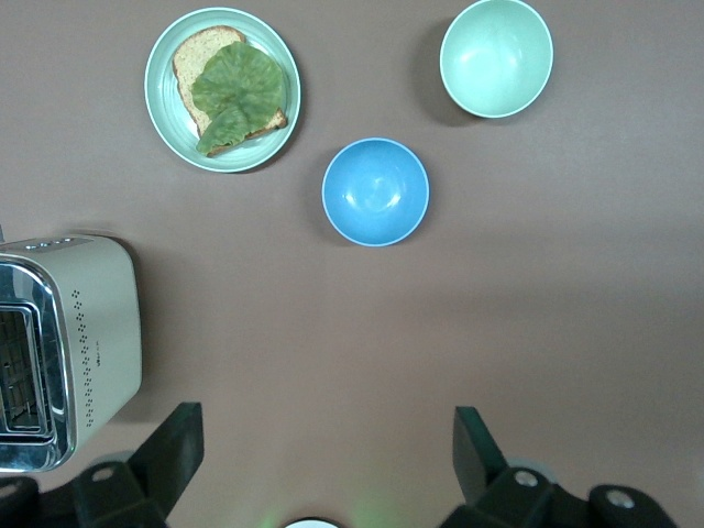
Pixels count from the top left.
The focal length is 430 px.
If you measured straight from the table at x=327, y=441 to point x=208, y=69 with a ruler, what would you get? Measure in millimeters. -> 555
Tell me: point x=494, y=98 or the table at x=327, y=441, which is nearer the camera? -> point x=494, y=98
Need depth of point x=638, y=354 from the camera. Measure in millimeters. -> 636
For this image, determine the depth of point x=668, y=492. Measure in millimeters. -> 682
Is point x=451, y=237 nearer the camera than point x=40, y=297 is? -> nope
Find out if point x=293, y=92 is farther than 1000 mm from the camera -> nope
